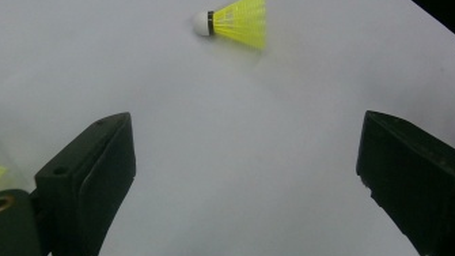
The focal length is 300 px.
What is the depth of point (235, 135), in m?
0.297
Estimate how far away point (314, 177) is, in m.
0.295
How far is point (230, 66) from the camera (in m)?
0.332
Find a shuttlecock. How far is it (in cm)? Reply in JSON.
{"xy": [235, 22], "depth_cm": 31.7}
